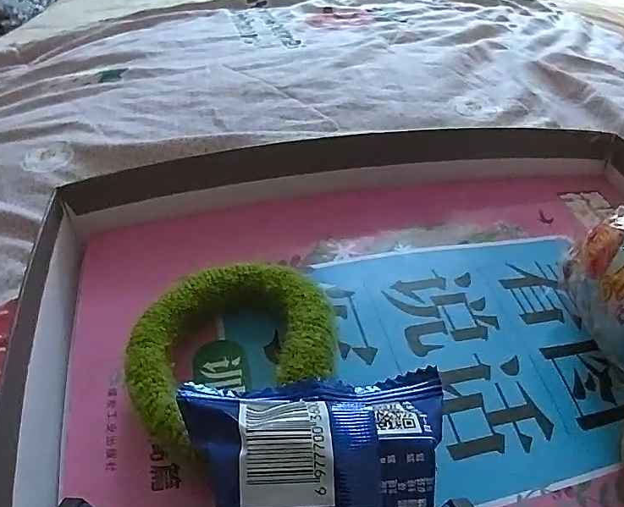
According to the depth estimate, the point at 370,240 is 230 mm from the camera.
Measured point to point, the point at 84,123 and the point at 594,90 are 374 mm apart.
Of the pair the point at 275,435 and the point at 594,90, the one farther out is the point at 594,90.
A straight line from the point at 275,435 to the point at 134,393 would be 58 mm long.
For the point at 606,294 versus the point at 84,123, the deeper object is the point at 84,123.
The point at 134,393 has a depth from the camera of 149 mm.
